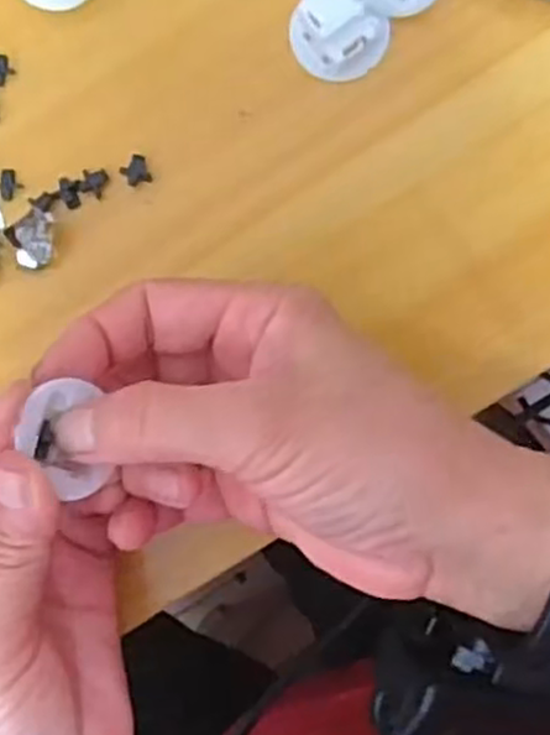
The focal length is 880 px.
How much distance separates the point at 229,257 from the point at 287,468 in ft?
0.367

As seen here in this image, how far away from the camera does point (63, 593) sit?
0.899ft

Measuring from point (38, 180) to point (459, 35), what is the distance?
0.152 metres

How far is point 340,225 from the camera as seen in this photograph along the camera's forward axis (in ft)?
0.999

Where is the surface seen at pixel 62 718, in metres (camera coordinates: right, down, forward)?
(-0.059, 0.097, 0.240)

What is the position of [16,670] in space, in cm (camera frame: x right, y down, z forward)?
(-6.9, 8.1, 23.2)

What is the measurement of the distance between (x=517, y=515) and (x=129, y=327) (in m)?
0.118

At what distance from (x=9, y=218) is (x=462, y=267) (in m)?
0.158

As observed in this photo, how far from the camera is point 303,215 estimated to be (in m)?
0.306

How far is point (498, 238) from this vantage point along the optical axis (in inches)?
11.81

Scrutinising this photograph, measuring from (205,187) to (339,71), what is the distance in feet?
0.195

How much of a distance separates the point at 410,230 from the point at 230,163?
66 mm

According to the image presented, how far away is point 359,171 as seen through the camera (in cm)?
30.5

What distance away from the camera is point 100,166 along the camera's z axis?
308 millimetres

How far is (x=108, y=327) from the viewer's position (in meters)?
0.252

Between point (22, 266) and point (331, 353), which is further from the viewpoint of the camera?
point (22, 266)

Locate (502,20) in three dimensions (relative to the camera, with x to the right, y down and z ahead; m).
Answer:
(0.076, -0.117, 0.304)

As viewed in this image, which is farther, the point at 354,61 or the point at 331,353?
the point at 354,61

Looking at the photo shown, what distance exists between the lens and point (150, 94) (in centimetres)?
31.2

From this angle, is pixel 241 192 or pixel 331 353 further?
pixel 241 192

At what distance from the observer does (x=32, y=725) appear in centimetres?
23.4
